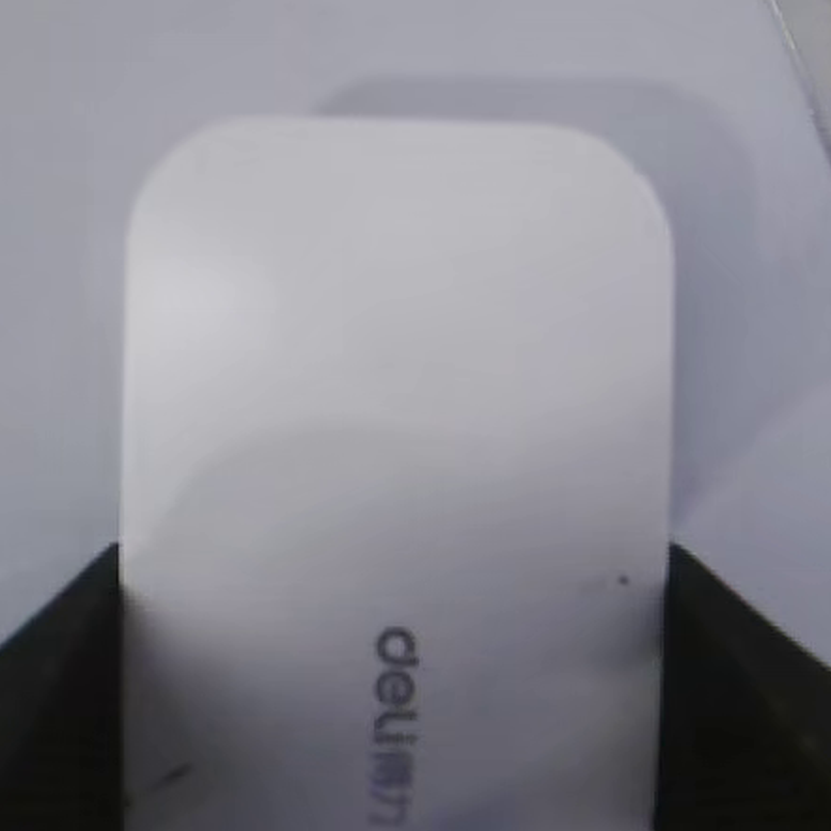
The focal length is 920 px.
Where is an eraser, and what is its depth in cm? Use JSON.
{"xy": [395, 504], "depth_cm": 10.6}
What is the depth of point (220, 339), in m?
0.106
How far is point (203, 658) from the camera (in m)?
0.106
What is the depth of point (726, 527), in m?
0.135
